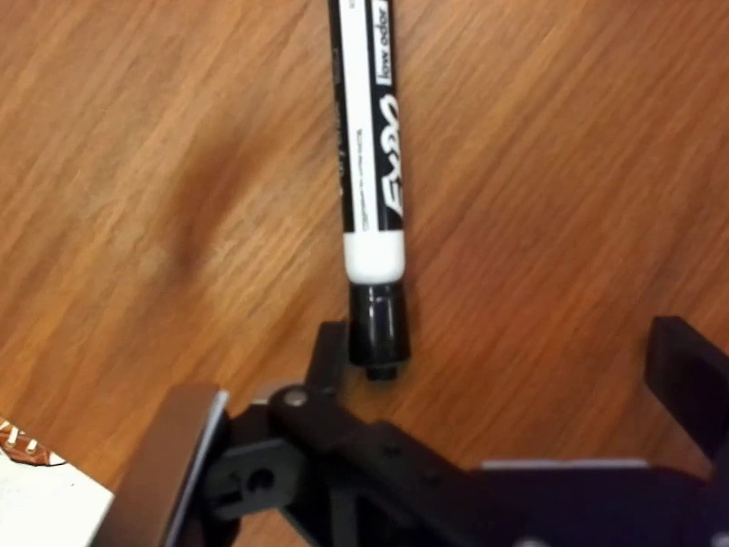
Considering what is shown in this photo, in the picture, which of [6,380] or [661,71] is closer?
[661,71]

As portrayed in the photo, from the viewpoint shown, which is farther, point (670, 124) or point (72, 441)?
point (72, 441)

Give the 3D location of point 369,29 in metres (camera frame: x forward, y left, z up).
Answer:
(0.148, -0.001, 0.065)

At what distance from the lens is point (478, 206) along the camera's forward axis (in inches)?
6.34

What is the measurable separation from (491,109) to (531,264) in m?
0.047

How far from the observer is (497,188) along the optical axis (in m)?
0.160

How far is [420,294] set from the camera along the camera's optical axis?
0.165 meters

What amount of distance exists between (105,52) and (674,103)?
164 millimetres

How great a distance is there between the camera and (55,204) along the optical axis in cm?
17.2

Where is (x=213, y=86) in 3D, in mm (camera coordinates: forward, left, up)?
(165, 43, 54)

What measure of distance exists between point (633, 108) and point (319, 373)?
0.115m

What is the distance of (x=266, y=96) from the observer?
0.163 meters

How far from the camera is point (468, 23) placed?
0.514ft

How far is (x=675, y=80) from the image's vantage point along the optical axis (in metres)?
0.153

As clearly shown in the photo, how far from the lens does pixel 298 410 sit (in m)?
0.111

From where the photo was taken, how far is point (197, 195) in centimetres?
16.8

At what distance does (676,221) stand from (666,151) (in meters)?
0.020

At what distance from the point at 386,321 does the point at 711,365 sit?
0.081m

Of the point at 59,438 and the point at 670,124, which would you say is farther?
the point at 59,438

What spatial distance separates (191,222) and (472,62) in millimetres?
94

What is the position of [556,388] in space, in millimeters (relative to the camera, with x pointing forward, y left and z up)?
(165, -58, -35)
